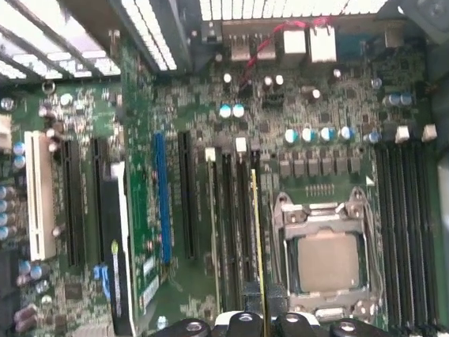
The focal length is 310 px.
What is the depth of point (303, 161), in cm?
22.7
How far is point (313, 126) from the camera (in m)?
0.232
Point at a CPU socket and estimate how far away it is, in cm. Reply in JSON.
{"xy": [327, 261], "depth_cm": 22.3}
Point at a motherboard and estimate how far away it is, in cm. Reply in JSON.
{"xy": [153, 196], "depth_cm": 19.8}
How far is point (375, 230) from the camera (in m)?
0.233
